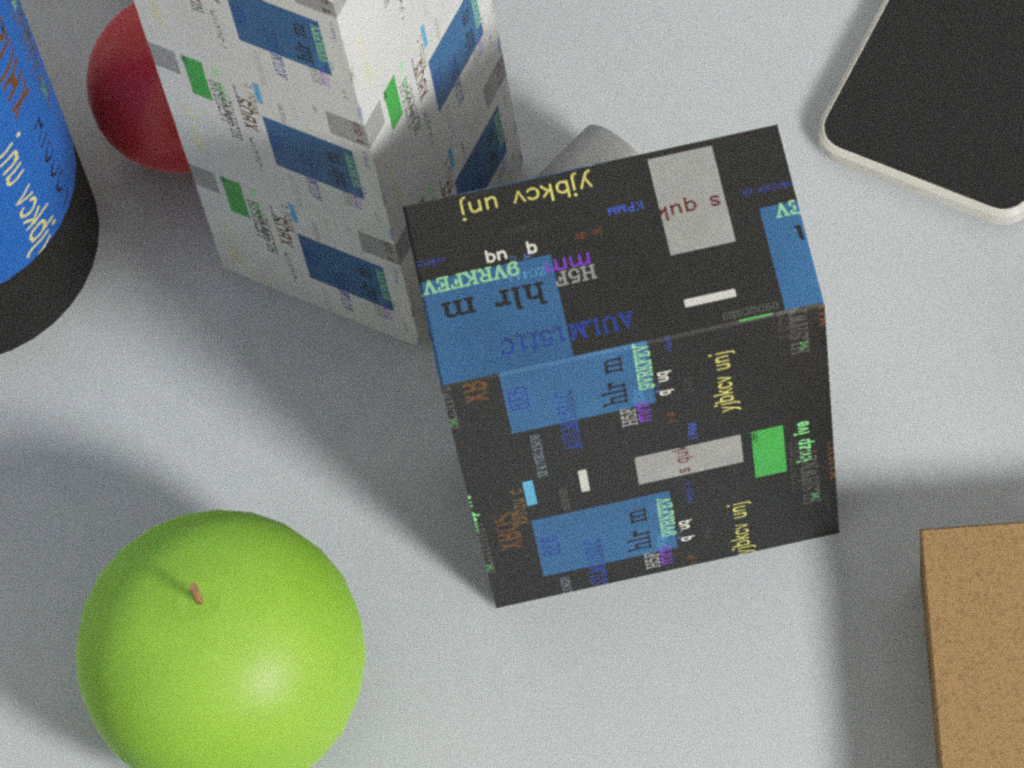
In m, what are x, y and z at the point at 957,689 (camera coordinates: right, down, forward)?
(0.127, 0.087, 1.194)

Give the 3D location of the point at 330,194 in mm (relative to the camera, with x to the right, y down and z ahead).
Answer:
(-53, -56, 1228)

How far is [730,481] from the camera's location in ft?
3.972

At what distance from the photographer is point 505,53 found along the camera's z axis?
134.4cm

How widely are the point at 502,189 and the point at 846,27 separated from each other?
0.737 ft

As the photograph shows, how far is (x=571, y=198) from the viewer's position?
114.6 centimetres

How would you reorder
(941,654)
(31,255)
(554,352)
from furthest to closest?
(31,255)
(941,654)
(554,352)

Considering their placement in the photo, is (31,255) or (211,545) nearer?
(211,545)

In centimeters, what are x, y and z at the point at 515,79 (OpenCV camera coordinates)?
(0.1, -9.7, 133.9)

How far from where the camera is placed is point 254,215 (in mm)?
1269

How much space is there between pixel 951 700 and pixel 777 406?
100 millimetres

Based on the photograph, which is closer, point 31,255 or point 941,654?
point 941,654

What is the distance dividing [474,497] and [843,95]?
21.2cm

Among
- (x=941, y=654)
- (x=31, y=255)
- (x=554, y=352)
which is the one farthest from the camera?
(x=31, y=255)

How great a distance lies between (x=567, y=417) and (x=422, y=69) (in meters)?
0.118

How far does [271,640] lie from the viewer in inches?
46.51

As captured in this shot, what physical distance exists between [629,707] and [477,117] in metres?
0.184

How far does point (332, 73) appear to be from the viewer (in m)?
1.155

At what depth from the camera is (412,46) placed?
1188mm

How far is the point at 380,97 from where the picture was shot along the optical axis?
1179 millimetres

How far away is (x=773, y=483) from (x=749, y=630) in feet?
0.176

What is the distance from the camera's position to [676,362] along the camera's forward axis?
1137mm
